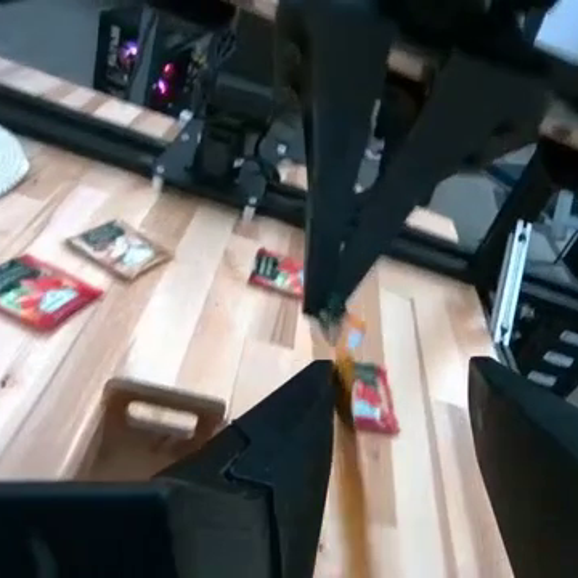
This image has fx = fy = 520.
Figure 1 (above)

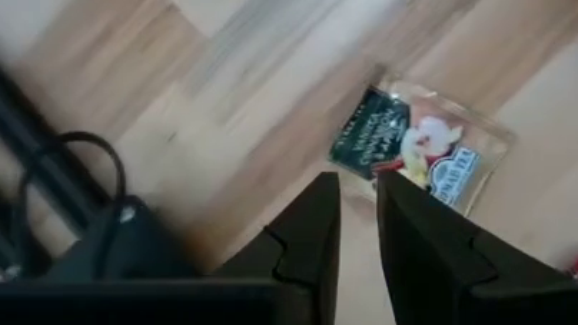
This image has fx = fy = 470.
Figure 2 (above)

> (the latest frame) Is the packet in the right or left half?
Right.
